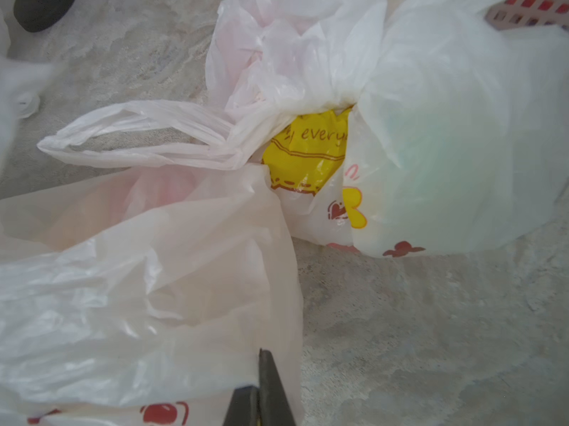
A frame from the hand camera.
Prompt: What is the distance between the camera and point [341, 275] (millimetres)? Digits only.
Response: 195

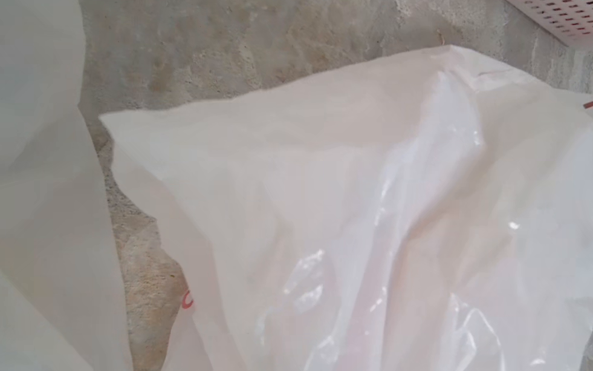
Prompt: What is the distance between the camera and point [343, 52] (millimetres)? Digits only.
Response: 268

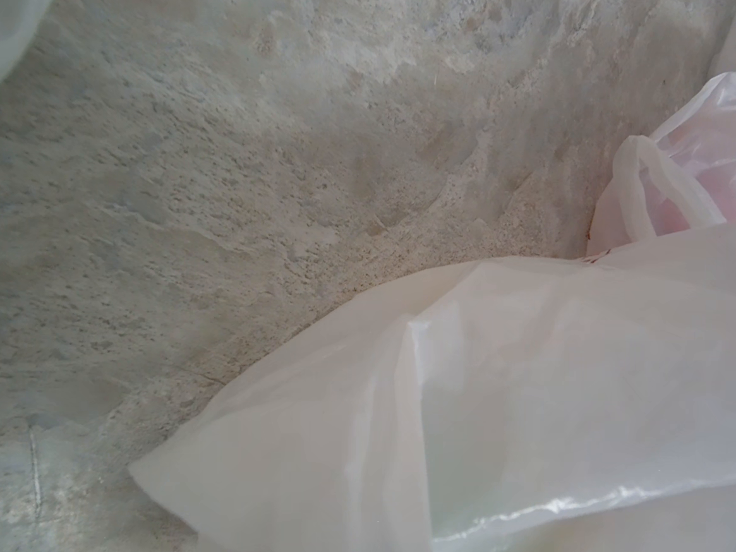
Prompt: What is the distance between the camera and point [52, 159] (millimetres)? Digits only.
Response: 112

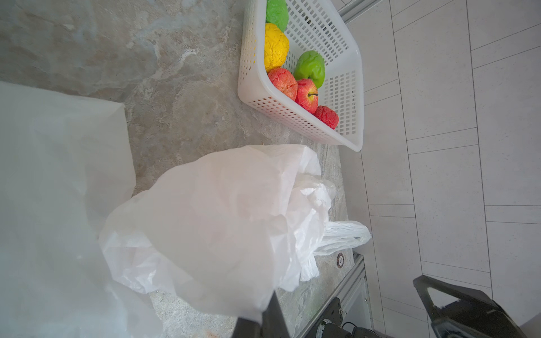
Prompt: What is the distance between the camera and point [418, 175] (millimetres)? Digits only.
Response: 530

